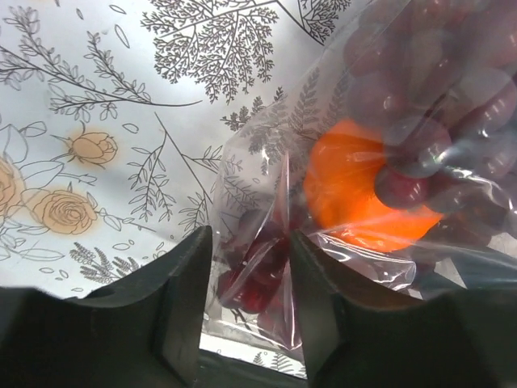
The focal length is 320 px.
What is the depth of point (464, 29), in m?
0.109
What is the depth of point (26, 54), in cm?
12.5
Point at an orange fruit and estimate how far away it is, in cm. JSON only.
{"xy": [347, 157], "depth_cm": 13.0}
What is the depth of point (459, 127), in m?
0.110
